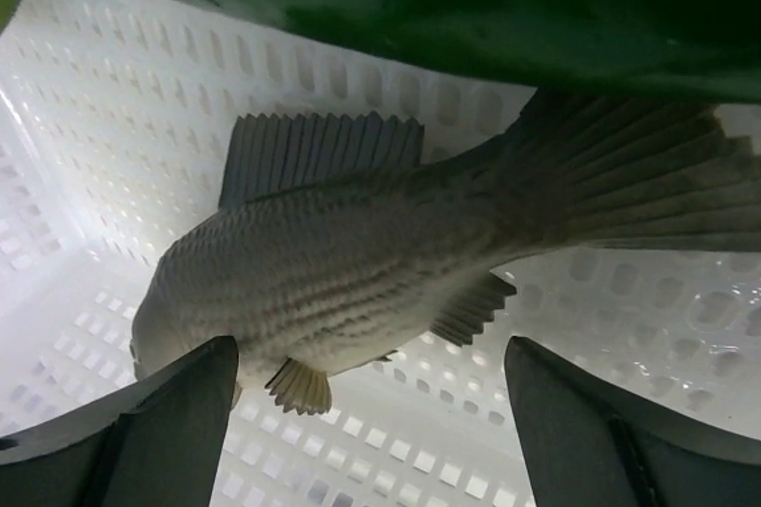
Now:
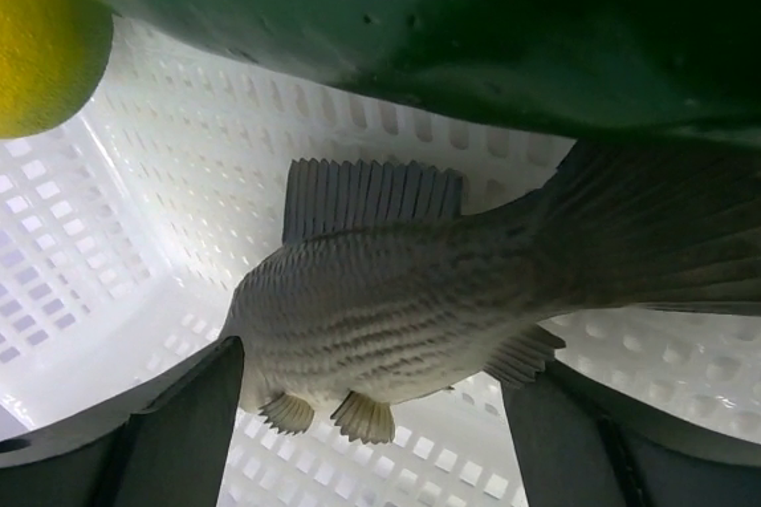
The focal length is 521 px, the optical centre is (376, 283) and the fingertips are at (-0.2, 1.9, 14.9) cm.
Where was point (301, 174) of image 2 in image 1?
[247, 130]
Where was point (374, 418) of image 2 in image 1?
[311, 388]
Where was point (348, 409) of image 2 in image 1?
[284, 377]
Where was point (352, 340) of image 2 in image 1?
[295, 301]
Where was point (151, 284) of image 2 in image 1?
[61, 257]
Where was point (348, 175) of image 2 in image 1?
[300, 129]
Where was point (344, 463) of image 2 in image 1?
[272, 443]
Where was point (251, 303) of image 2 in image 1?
[180, 269]
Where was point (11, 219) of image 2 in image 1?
out of view
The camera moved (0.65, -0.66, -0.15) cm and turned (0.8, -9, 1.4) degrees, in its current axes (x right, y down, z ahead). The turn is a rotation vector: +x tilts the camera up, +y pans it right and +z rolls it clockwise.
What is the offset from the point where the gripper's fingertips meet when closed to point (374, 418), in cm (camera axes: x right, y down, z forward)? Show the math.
Same point in image 1: (311, 388)
Lens distortion: small
With the camera's turn undone = (311, 388) rotated by (-0.8, 9, -1.4) degrees = (396, 395)
Parallax in y = 395 - 418 = -23 px
Pixels from centre = 395 - 283 = 112 px
Depth = (focal length * move down - pixels from centre * move ahead) / parallax = (521 * (-0.66) - 112 * (-0.15)) / (-23) = (-343.86 - (-16.8)) / (-23) = -327.06 / (-23) = 14.2 cm
Right of the camera = (x - centre x) * depth / focal length = (374 - 376) * 14.2 / 521 = -0.1 cm
Down from the camera = (y - centre y) * depth / focal length = (418 - 283) * 14.2 / 521 = 3.7 cm
Offset = (right, down, depth) - fingertips = (-0.1, 3.7, 14.2) - (-0.2, 1.9, 14.9) = (0.1, 1.8, -0.7) cm
If I closed now, would that point be between the fingertips? yes
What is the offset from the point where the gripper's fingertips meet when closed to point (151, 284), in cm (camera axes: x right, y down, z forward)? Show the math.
Same point in image 1: (61, 257)
Lens distortion: small, but the parallax is too slight for a reliable depth
Depth by eye ≈ 28.1 cm
Right of the camera = (x - centre x) * depth / focal length = (151 - 376) * 28.1 / 521 = -12.1 cm
Down from the camera = (y - centre y) * depth / focal length = (284 - 283) * 28.1 / 521 = 0.1 cm
Offset = (right, down, depth) - fingertips = (-12.1, 0.1, 28.1) - (-0.2, 1.9, 14.9) = (-11.9, -1.8, 13.2) cm
If I closed now, would that point be between the fingertips? no
